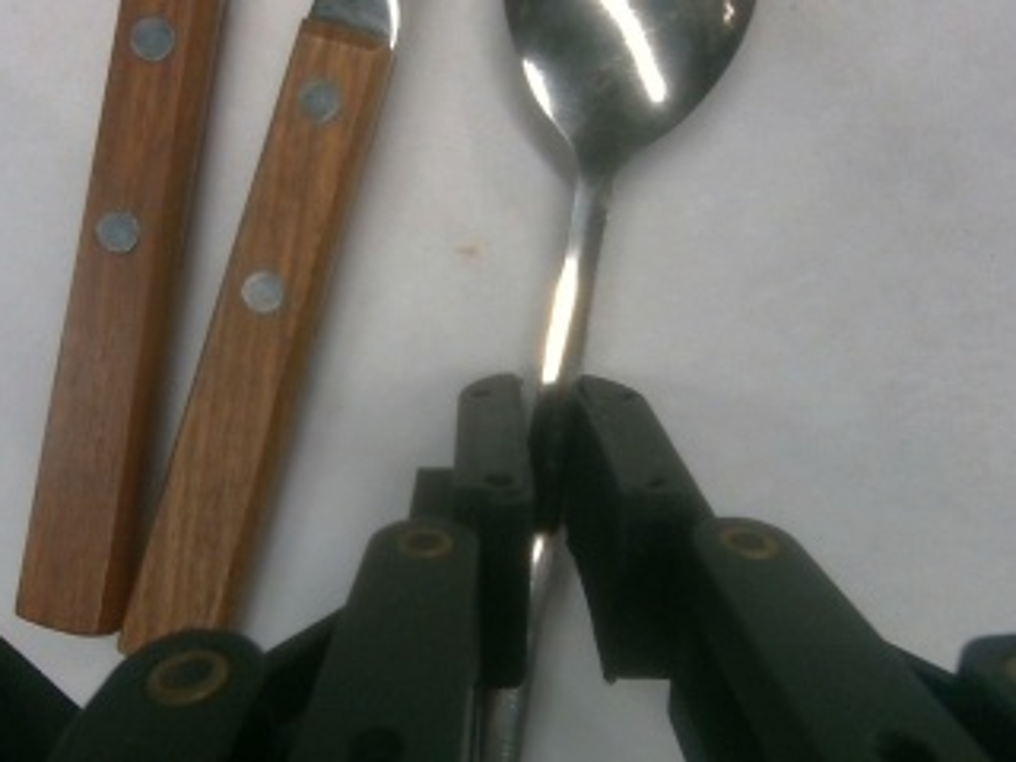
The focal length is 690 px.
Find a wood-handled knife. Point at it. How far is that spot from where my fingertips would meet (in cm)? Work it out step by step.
Where the fingertips would meet: at (536, 421), depth ≈ 11.2 cm
Wood-handled knife: at (277, 271), depth ≈ 9.7 cm
Ahead = object depth - fingertip depth = 9.7 - 11.2 = -1.5 cm
Right of the fingertips ≈ -3.7 cm
Down from the fingertips ≈ -2.2 cm
Distance = sqrt(ahead^2 + right^2 + down^2) = sqrt((-1.5)^2 + (-3.7)^2 + (-2.2)^2) = 4.6 cm
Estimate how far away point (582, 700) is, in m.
0.115
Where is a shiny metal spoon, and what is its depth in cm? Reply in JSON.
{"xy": [623, 58], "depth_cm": 8.1}
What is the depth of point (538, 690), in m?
0.116
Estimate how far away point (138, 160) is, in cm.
9.8
